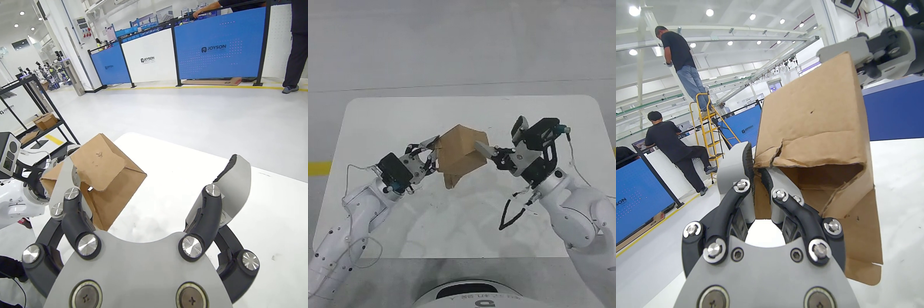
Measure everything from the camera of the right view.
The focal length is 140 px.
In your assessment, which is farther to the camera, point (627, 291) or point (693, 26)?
point (693, 26)

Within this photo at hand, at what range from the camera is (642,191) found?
6.746 ft

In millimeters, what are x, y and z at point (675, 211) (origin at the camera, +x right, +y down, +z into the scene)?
(-1594, 978, 2247)

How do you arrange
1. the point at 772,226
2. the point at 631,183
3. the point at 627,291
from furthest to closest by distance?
the point at 631,183, the point at 627,291, the point at 772,226

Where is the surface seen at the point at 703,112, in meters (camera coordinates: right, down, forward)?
(-1.218, -0.763, 2.508)

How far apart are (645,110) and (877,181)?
7546mm

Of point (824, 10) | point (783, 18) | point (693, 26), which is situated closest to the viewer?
point (693, 26)

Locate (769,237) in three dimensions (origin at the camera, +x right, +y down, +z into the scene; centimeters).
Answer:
(-0.1, 22.6, 36.6)

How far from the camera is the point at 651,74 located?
178.51 inches

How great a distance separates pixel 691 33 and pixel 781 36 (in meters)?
3.213

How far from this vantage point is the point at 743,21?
429.0 centimetres

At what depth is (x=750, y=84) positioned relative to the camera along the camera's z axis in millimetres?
6213

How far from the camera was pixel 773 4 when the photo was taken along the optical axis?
397.8 cm

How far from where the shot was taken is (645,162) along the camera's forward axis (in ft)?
6.964

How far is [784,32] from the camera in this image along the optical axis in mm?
5220

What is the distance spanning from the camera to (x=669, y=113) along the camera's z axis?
5.898 m

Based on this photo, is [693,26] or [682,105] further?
[682,105]

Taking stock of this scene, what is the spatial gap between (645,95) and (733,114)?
423.5 centimetres

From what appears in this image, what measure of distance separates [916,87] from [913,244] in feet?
2.796

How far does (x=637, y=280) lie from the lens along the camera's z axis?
116.9 cm

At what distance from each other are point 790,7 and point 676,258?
6.734 m

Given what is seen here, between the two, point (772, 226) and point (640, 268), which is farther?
point (640, 268)

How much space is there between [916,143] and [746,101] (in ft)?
21.667
